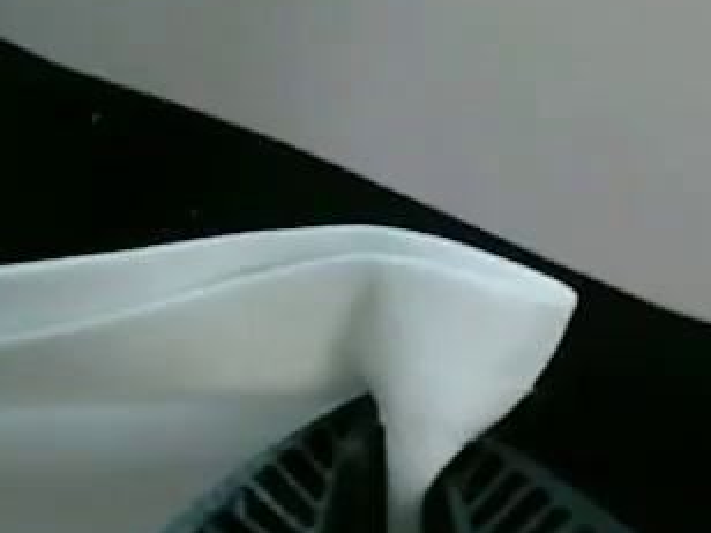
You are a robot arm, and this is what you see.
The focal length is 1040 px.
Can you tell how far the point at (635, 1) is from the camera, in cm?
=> Depth: 31.4 cm.
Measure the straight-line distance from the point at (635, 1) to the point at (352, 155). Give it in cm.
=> approx 10.7 cm
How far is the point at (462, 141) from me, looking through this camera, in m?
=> 0.345 m.
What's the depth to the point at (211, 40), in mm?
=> That's 355 mm.
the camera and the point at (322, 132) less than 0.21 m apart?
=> no
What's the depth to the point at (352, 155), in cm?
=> 35.6 cm from the camera.
